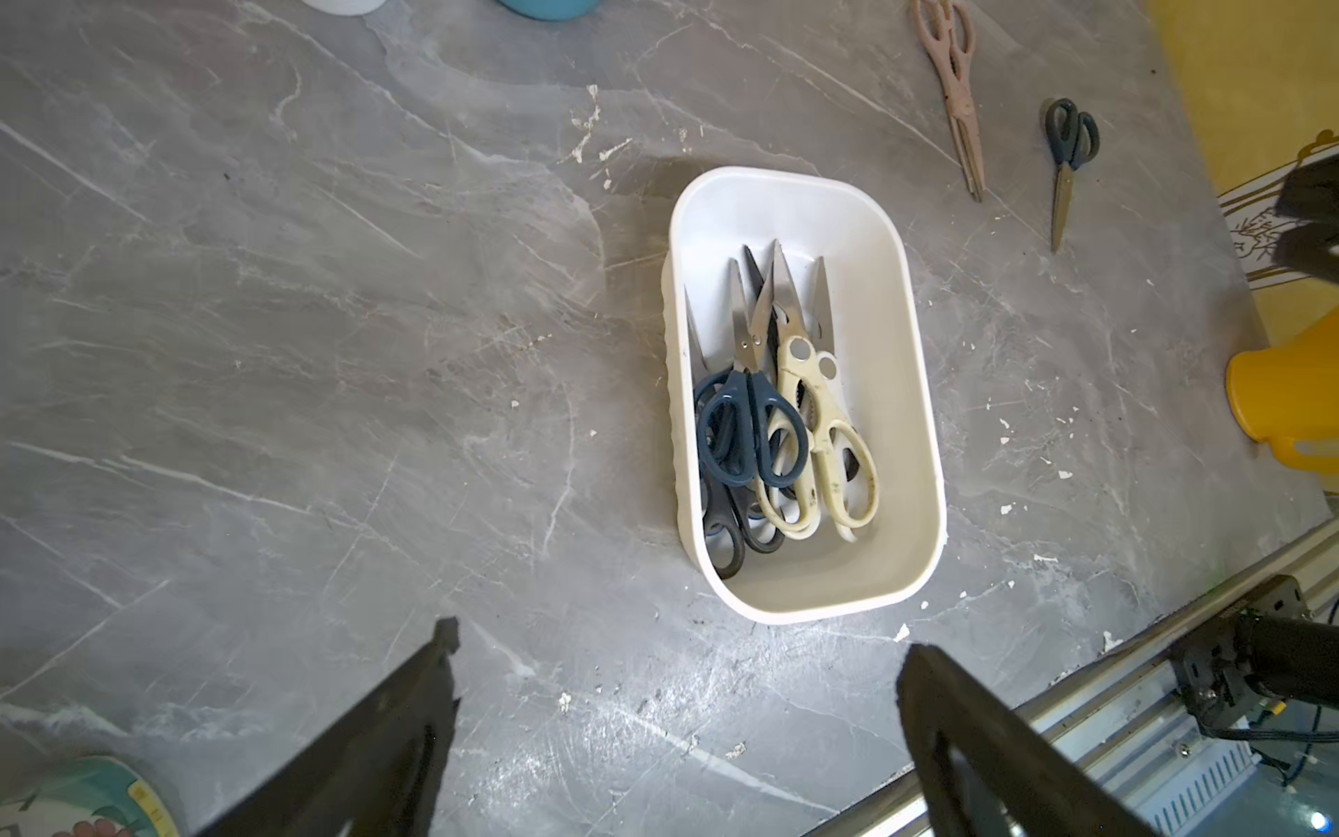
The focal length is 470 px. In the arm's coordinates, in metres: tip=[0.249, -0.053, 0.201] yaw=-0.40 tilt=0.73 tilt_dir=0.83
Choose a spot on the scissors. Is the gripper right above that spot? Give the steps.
Scissors: at (760, 405)
Where the gripper would land: (580, 568)
Offset right in the picture ≈ 0.101 m
Offset up in the picture ≈ 0.089 m
Picture right, in the arm's axes = (cos(yaw), sin(yaw)) = (cos(-0.40), sin(-0.40)) = (0.921, -0.389)
Picture up, in the arm's axes = (-sin(yaw), cos(yaw)) = (0.389, 0.921)
Move = offset right × picture right + offset up × picture up = 0.101 × (0.921, -0.389) + 0.089 × (0.389, 0.921) = (0.128, 0.043) m
Target = tip + move = (0.249, -0.053) + (0.128, 0.043) = (0.377, -0.010) m
Distance to move = √(0.128² + 0.043²) = 0.135 m
Lined up (within 0.02 m)? 0.135 ≥ 0.02, so no
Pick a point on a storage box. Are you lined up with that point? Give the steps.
Storage box: at (888, 405)
Where the gripper would land: (580, 568)
Offset right in the picture ≈ 0.198 m
Offset up in the picture ≈ 0.094 m
Picture right, in the arm's axes = (cos(yaw), sin(yaw)) = (cos(-0.40), sin(-0.40)) = (0.921, -0.389)
Picture up, in the arm's axes = (-sin(yaw), cos(yaw)) = (0.389, 0.921)
Move = offset right × picture right + offset up × picture up = 0.198 × (0.921, -0.389) + 0.094 × (0.389, 0.921) = (0.219, 0.010) m
Target = tip + move = (0.249, -0.053) + (0.219, 0.010) = (0.468, -0.043) m
Distance to move = √(0.219² + 0.010²) = 0.219 m
Lined up (within 0.02 m)? 0.219 ≥ 0.02, so no
